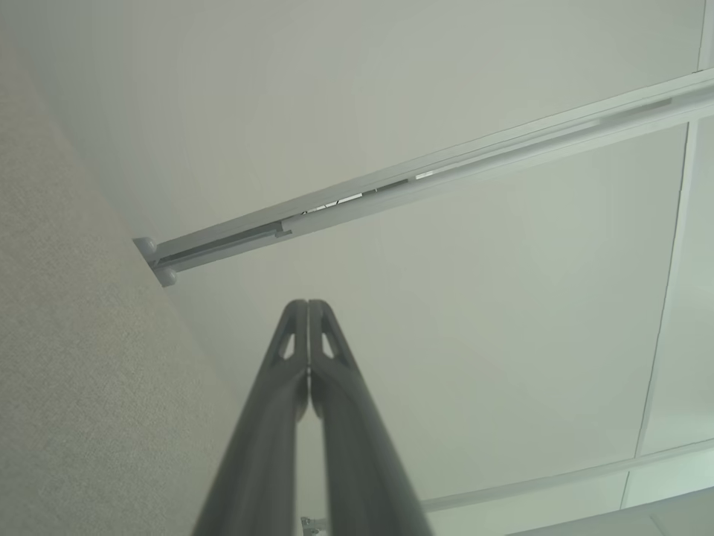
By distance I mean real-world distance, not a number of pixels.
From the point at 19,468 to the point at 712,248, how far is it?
1142mm

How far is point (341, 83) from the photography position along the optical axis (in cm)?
59.5

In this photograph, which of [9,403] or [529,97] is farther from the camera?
[529,97]

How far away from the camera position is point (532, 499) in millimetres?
1168

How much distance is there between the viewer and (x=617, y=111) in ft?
2.186

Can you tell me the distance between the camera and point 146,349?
0.340 metres

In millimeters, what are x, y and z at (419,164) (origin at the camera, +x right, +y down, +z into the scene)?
(108, -184, 674)

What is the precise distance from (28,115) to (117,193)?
37.0 centimetres

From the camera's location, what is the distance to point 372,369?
0.877 metres

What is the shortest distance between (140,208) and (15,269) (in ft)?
1.528

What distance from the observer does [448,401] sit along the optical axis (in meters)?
0.952

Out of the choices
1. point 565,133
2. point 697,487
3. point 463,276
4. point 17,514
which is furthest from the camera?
point 697,487

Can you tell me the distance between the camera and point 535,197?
0.730 meters

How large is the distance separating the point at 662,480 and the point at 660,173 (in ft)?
3.464

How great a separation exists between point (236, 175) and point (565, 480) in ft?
4.177

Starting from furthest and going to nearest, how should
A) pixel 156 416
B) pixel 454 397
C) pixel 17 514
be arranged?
pixel 454 397 > pixel 156 416 > pixel 17 514

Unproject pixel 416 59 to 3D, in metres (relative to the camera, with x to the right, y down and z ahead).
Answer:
(0.091, -0.326, 0.596)

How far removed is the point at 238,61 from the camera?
0.560 m

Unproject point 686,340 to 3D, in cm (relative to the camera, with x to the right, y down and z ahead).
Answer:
(78.7, 17.4, 92.9)

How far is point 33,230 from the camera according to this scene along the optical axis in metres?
0.249

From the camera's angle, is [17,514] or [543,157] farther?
[543,157]

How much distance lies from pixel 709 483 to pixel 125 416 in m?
1.773

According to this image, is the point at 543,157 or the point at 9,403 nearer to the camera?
the point at 9,403
